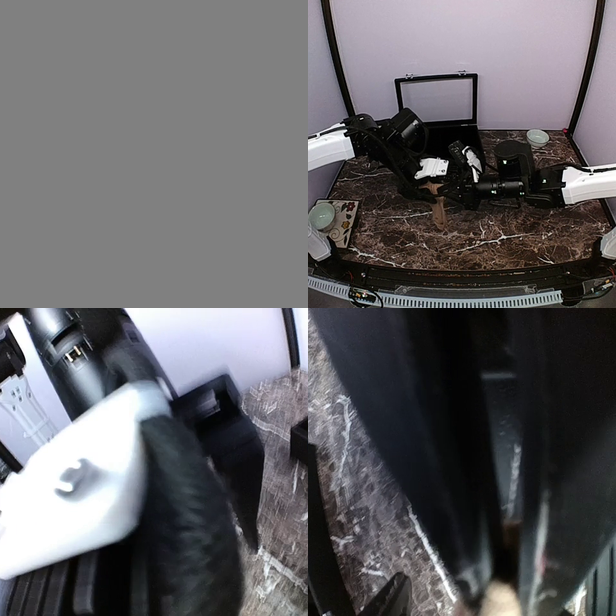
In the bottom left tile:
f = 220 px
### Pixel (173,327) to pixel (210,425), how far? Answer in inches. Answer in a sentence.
The direct distance between pixel (173,327) and pixel (210,425) works out to 21.6 inches.

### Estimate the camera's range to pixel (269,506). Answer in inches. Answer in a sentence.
From where the picture was taken, pixel (269,506) is about 13.3 inches away.

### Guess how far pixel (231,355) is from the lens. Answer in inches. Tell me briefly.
Pixel (231,355) lies at roughly 23.4 inches from the camera.

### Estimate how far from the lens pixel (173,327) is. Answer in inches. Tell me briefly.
The camera's distance to pixel (173,327) comes out to 20.3 inches.

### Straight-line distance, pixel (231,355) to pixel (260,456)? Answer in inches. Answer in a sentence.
Taking depth into account, pixel (231,355) and pixel (260,456) are 25.1 inches apart.

